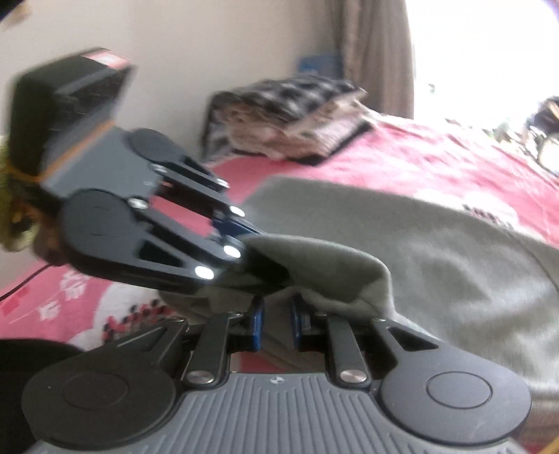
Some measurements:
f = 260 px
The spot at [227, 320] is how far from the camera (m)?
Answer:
Approximately 0.095 m.
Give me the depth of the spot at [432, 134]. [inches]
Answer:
Approximately 22.2 in.
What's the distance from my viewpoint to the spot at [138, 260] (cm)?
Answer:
Approximately 10.8 cm.
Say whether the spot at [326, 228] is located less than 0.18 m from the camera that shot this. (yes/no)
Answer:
No.
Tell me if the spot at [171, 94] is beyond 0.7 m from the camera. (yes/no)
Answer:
Yes.
